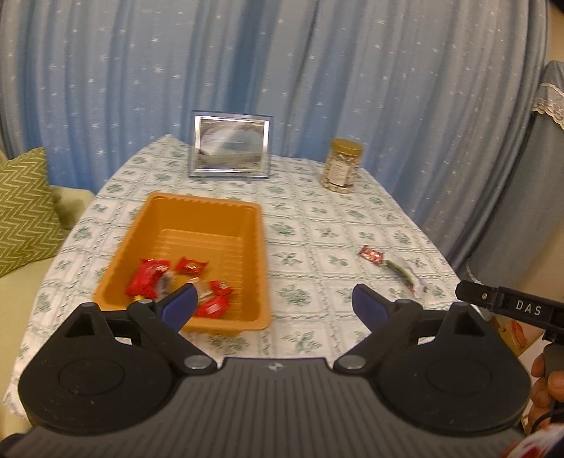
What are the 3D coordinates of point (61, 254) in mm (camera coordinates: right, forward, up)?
(-390, 360, -58)

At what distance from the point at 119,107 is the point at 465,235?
1.831 m

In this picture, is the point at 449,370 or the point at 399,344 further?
the point at 399,344

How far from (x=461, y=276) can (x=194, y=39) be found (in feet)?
5.776

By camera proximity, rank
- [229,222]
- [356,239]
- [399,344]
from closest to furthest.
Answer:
[399,344]
[229,222]
[356,239]

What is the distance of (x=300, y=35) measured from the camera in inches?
26.98

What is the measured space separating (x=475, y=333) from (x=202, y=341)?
315 millimetres

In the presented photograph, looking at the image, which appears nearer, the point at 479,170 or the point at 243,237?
the point at 243,237

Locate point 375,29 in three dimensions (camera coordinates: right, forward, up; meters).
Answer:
(0.356, 0.700, 0.691)

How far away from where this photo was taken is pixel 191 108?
835mm

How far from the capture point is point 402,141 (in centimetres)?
101.5

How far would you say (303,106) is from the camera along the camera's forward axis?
0.853 metres

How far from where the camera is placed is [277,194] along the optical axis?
66.9 centimetres

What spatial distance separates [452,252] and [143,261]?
1632 mm

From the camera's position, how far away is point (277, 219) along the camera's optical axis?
577 millimetres

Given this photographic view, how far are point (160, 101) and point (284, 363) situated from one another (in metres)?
0.958

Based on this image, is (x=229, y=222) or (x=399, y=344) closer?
(x=399, y=344)

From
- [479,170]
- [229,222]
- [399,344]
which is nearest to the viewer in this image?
[399,344]

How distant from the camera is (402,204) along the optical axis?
44.86 inches

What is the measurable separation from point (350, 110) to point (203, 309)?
85.9 cm

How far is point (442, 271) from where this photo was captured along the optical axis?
51.6cm

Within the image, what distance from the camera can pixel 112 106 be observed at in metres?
0.770

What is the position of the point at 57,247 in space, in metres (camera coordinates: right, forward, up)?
(-0.793, 0.715, -0.088)
